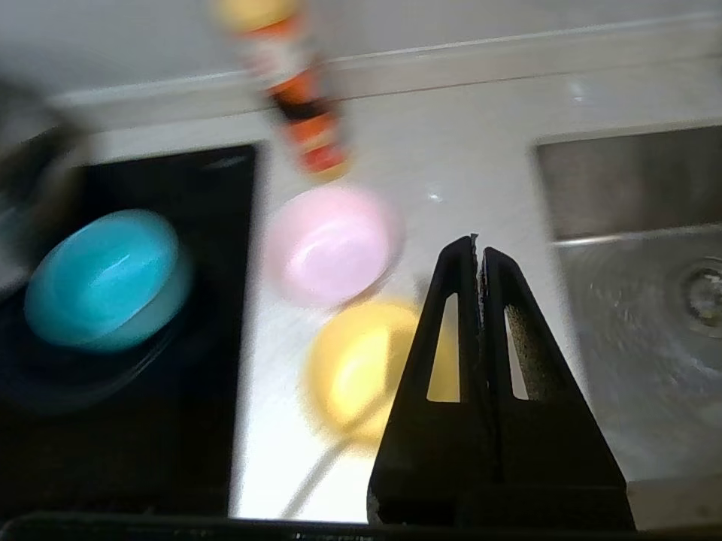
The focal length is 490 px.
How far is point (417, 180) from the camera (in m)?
0.54
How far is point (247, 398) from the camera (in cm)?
42.4
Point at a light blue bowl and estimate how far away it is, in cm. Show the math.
Pixel: (109, 288)
Endpoints: (34, 331), (178, 245)
Apparent size = √((178 - 34)² + (331 - 245)²) = 168 px
Actual size ≈ 16.8 cm
Depth = focal length × actual size / apparent size = 490 × 16.8 / 168 = 49.0 cm
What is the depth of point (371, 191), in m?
0.54
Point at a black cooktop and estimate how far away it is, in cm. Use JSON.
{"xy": [85, 433], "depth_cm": 42.5}
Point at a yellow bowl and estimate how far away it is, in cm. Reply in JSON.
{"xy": [362, 343], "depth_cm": 44.2}
